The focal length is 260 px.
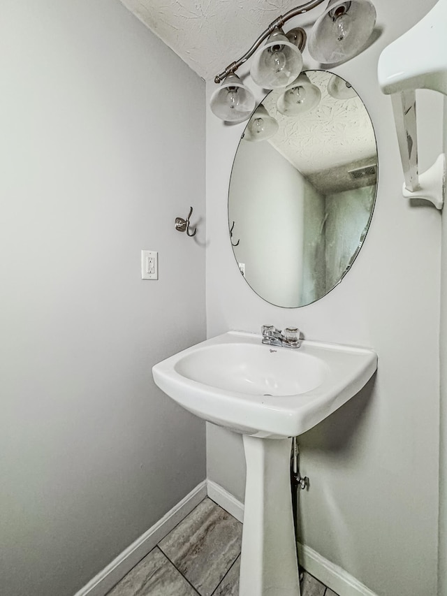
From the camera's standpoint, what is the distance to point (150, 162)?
1012 millimetres

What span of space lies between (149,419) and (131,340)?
34cm

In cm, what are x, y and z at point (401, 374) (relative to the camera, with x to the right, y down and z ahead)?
(53, 23, 77)

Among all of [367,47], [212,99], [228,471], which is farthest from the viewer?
[228,471]

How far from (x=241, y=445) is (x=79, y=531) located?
64 centimetres

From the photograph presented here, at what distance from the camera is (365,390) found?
83 cm

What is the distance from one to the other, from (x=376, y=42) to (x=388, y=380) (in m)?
1.02

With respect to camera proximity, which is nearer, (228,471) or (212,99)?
(212,99)

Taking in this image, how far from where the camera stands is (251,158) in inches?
43.3

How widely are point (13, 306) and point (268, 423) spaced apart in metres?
0.70

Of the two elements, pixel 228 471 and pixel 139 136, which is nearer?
pixel 139 136

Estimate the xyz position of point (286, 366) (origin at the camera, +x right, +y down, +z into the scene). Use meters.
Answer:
(0.21, 0.23, 0.88)

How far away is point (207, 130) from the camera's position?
126cm

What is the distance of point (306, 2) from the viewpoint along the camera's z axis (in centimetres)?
89

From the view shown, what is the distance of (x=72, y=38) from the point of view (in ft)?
2.58

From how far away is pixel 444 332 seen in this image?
0.62 m

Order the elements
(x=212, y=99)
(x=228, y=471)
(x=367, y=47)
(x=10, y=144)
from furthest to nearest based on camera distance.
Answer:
1. (x=228, y=471)
2. (x=212, y=99)
3. (x=367, y=47)
4. (x=10, y=144)

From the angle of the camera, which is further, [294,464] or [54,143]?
[294,464]

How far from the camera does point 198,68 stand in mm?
1177

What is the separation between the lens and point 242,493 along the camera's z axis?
116cm

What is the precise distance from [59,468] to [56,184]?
32.9 inches

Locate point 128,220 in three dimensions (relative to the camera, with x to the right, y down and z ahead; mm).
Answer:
(-345, -280, 941)

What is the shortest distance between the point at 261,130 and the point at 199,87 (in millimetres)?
435
